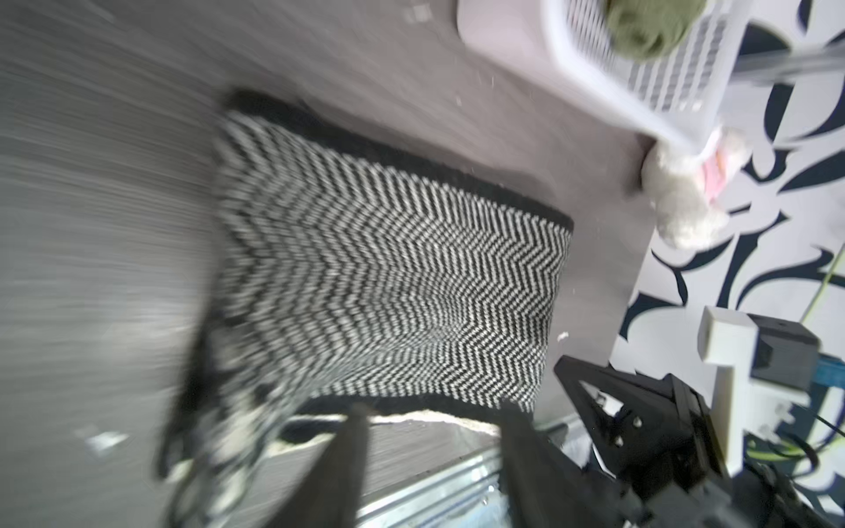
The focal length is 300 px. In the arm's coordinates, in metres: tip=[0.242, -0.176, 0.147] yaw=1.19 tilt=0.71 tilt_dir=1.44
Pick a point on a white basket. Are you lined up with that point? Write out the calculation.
White basket: at (547, 39)
Going straight down, the gripper lands at: (303, 294)
Gap right in the image ≈ 0.093 m
Gap up in the image ≈ 0.123 m
Image right, in the arm's axes = (cos(yaw), sin(yaw)) = (cos(1.19), sin(1.19)) = (0.372, 0.928)
Image up, in the arm's axes = (-sin(yaw), cos(yaw)) = (-0.928, 0.372)
Move = gap right × image right + gap up × image up = 0.093 × (0.372, 0.928) + 0.123 × (-0.928, 0.372) = (-0.080, 0.132) m
Goal = tip + move = (0.242, -0.176) + (-0.080, 0.132) = (0.162, -0.044) m
Distance to move = √((-0.080)² + 0.132²) = 0.154 m
Lined up (within 0.02 m)? 0.154 ≥ 0.02, so no
